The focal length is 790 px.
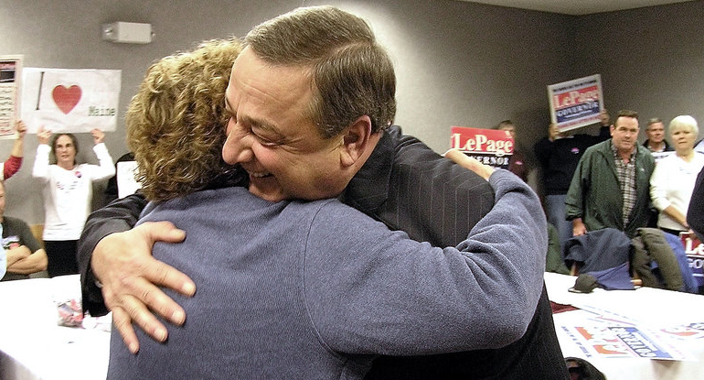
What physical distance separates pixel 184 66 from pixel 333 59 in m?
0.32

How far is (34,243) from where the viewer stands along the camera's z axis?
18.2 ft

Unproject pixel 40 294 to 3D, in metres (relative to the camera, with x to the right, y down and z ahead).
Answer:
(-1.34, 0.45, 3.41)

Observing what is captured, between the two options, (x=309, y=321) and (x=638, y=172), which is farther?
(x=638, y=172)

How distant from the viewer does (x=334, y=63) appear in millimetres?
960

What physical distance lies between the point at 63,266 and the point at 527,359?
559 cm

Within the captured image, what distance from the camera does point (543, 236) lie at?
1090mm

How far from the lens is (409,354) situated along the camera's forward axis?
36.8 inches

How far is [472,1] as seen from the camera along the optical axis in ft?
32.6

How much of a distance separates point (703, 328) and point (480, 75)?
733cm

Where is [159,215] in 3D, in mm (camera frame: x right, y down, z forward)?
(-275, 37, 1132)

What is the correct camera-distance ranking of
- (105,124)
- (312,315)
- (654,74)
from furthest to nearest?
(654,74)
(105,124)
(312,315)

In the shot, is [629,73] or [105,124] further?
[629,73]

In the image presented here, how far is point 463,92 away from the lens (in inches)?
389

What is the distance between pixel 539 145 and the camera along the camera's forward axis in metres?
9.90

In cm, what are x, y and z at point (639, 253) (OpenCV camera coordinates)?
(157, 34, 433)

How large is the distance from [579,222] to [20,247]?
483 cm

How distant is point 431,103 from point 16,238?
17.7 ft

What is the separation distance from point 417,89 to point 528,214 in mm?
8382

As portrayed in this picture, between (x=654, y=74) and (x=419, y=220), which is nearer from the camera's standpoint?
(x=419, y=220)

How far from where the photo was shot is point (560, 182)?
926cm

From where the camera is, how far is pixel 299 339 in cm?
93

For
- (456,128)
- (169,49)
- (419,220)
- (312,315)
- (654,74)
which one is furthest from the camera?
(654,74)
